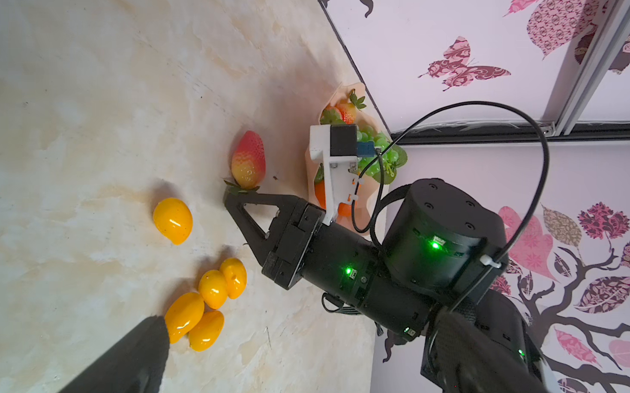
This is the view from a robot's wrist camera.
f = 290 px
Depth reading at pixel (248, 37)? [inches]
I'd say 12.2 inches.
Which one's nearer, pixel (514, 37) or pixel (152, 198)?
Pixel (152, 198) is nearer.
Is pixel (49, 70) further back in the scene than pixel (111, 33)?
No.
How far is pixel (21, 133) from where the picture was taken? [inches]
5.9 inches from the camera.
What depth would a depth sensor at the camera report for pixel (318, 90)? [inches]
Approximately 18.3 inches.
Distance from pixel (111, 33) to pixel (514, 37)? [inches]
roughly 27.0 inches
